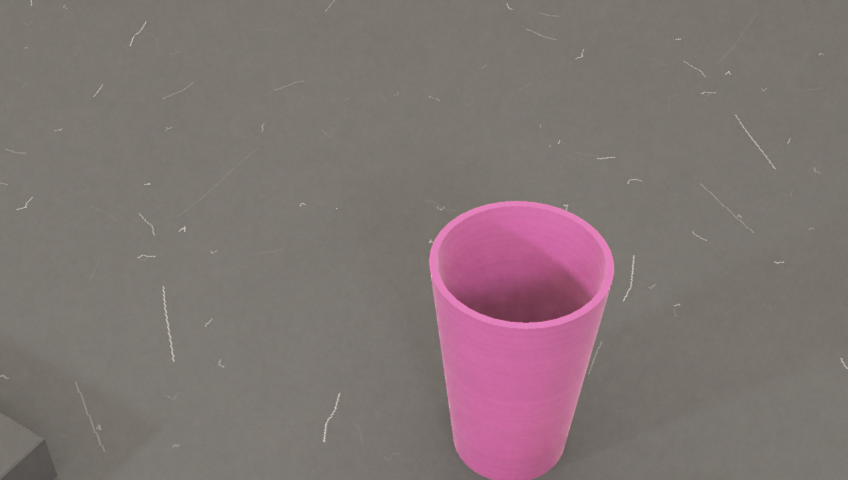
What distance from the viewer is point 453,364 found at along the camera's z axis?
487mm

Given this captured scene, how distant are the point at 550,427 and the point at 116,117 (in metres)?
0.36

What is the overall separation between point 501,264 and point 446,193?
162 millimetres

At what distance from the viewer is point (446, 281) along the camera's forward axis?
0.50 metres

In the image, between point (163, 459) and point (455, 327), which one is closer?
point (455, 327)

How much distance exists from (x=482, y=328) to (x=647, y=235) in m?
0.22

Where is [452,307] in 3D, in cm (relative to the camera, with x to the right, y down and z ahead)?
(1.1, 2.5, 45.8)

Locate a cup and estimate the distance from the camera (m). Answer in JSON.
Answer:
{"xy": [516, 362], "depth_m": 0.463}

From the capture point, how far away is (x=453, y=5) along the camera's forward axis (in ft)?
2.67

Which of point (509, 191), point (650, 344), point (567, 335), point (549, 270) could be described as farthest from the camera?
point (509, 191)

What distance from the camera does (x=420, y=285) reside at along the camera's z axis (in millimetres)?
619

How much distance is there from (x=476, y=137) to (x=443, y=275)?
232mm

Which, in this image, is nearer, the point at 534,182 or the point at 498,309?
the point at 498,309

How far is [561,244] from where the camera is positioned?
1.646 feet

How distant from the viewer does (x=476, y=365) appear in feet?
1.55

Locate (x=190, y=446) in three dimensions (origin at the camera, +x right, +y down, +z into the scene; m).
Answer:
(-0.105, 0.093, 0.544)

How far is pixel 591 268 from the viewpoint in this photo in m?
0.49

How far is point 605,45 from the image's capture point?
77.8 cm
